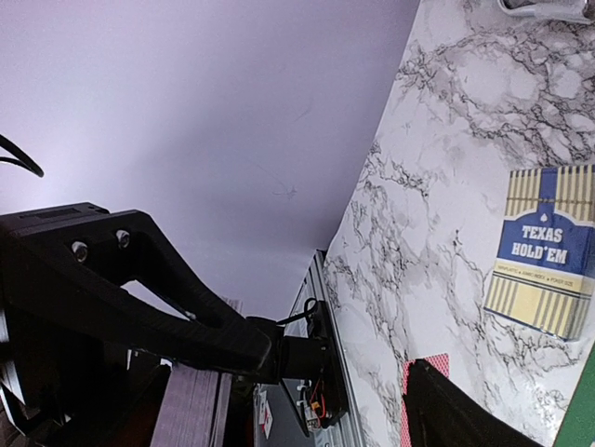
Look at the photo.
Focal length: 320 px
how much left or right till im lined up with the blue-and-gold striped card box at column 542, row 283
right 13.3 centimeters

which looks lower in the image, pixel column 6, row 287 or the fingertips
the fingertips

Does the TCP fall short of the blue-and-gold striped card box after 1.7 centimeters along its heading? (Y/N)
Y

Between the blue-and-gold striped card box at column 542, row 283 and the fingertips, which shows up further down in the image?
the fingertips

